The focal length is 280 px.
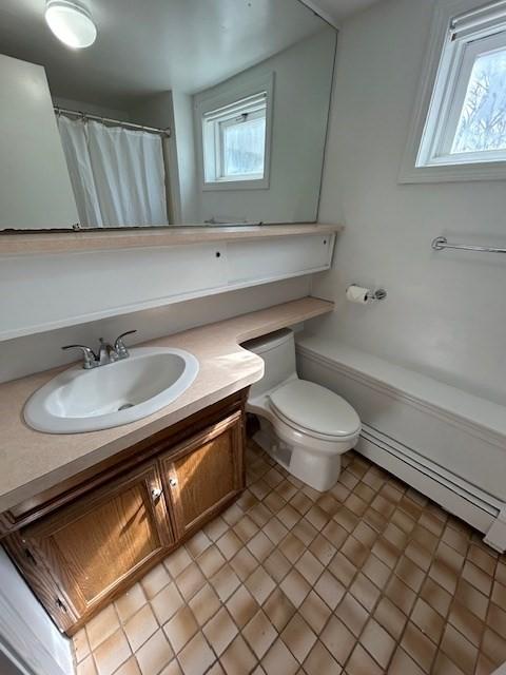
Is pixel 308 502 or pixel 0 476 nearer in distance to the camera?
pixel 0 476

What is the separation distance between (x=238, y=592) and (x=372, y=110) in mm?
2184

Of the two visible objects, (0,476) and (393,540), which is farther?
(393,540)

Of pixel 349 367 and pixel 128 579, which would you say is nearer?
pixel 128 579

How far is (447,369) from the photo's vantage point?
140 centimetres

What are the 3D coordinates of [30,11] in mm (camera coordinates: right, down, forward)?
(-586, -858, 732)

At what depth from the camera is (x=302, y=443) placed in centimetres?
132

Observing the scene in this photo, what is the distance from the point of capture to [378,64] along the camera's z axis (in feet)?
4.16

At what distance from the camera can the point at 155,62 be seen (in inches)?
39.6

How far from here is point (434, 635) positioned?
38.8 inches

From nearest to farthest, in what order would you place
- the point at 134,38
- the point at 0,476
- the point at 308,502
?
1. the point at 0,476
2. the point at 134,38
3. the point at 308,502

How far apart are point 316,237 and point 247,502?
1.44 metres

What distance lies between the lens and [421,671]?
35.8 inches

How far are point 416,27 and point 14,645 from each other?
2.22 m

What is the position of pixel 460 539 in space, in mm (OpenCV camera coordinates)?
(948, 924, 1274)

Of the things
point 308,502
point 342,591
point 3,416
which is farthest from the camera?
point 308,502

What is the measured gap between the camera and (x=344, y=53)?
4.48ft

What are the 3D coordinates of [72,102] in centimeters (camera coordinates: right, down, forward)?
(-56, -72, 85)

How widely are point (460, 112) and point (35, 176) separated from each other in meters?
1.65

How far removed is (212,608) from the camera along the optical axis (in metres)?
1.04

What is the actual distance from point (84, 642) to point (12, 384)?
3.00ft

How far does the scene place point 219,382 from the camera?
0.93 m

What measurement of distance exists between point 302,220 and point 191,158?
2.34 feet
